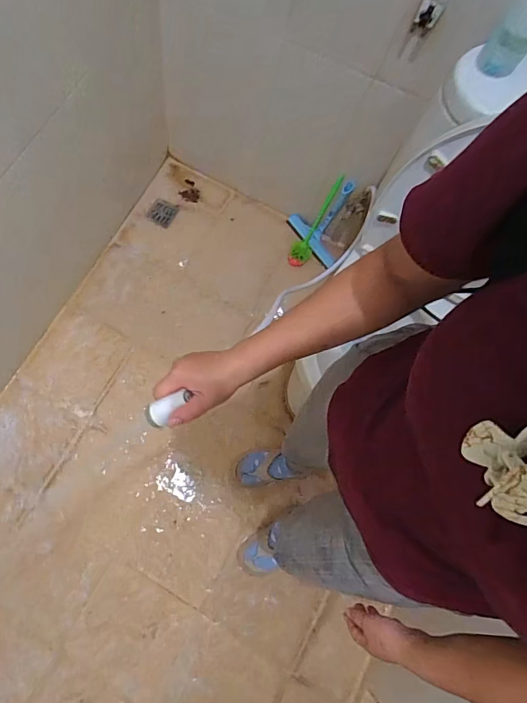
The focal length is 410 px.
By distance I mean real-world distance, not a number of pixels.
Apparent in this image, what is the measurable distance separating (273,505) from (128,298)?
823mm

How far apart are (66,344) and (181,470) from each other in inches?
22.41

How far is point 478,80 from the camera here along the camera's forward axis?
2.768 feet

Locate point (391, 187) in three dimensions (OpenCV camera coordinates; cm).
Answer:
(23.9, -33.3, 93.0)

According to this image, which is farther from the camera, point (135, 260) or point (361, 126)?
point (135, 260)

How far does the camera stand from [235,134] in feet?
4.451

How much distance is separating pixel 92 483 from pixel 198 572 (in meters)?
0.409

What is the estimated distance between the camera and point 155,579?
1.128 meters

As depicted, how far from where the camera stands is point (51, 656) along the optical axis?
1012 millimetres

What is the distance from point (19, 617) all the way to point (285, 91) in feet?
5.314

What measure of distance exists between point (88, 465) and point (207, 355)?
2.975ft

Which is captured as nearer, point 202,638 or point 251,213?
point 202,638

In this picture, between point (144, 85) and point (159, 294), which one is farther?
point (159, 294)

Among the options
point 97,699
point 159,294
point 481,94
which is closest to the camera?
point 481,94

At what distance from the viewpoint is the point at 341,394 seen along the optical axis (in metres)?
0.516

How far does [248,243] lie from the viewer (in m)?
1.502

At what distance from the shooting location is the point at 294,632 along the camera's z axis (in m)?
1.160

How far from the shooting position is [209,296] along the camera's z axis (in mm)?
1432

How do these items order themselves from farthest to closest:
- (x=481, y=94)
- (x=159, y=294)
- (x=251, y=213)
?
(x=251, y=213)
(x=159, y=294)
(x=481, y=94)

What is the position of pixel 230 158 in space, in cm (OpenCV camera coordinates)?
(-14.3, -65.5, 143.4)

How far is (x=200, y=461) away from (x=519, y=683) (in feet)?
3.180

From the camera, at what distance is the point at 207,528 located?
119.9 centimetres

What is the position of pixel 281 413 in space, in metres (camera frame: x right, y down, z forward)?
(0.029, 0.203, 1.339)
